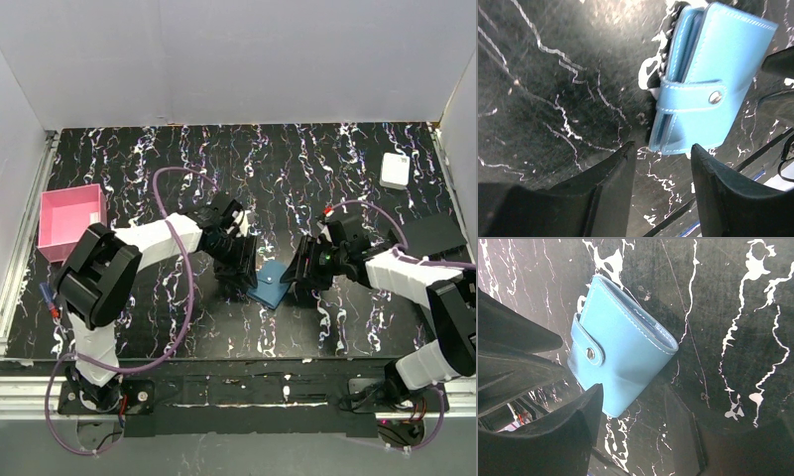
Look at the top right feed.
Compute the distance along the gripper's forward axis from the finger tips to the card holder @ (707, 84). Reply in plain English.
In the gripper's forward direction, the gap from the tips to the card holder @ (707, 84) measures 2.3 cm.
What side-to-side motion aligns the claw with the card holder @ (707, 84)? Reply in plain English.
The left/right displacement of the card holder @ (707, 84) relative to the tool tip is 2.9 cm right.
